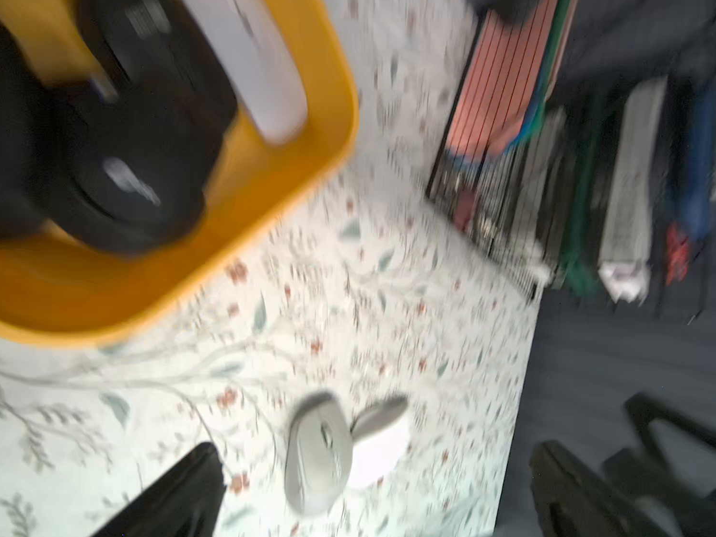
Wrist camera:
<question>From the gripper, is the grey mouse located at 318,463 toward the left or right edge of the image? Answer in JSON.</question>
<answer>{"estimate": "left"}</answer>
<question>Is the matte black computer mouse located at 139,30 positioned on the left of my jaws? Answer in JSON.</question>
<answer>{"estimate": true}</answer>
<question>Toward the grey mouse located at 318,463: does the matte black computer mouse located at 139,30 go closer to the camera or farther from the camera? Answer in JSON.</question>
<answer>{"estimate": "farther"}</answer>
